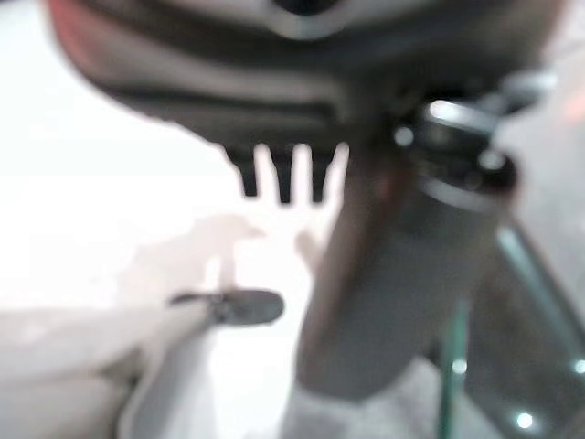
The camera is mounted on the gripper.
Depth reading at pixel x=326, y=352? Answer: 84mm
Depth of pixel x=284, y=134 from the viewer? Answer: 64mm
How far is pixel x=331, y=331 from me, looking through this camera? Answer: 79mm
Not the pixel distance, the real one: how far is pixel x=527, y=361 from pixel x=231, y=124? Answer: 186mm
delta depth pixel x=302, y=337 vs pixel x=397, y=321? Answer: 27mm
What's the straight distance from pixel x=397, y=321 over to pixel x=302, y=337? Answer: 39mm
